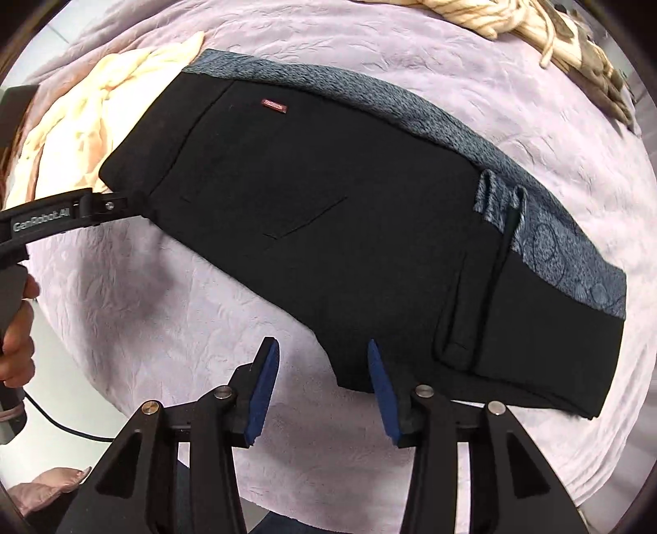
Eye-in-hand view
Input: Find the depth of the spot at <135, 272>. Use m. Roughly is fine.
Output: 0.16
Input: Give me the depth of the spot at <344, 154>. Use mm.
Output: 162
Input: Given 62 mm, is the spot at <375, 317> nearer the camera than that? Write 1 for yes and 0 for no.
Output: 0
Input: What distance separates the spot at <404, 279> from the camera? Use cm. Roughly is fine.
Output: 15
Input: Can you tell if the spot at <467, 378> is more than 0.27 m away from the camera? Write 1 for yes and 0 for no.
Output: 0
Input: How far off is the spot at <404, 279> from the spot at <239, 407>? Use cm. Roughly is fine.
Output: 12
